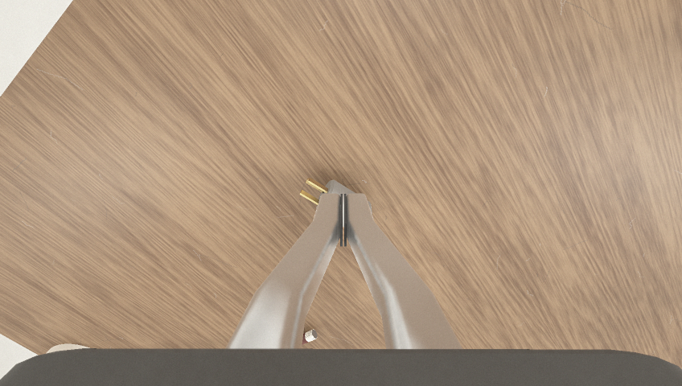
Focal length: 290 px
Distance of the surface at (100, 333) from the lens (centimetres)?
It's roughly 34.2 cm from the lens.
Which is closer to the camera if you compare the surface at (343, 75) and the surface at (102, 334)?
The surface at (343, 75) is nearer.
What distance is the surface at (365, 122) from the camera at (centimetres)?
Depth: 22.2 cm.
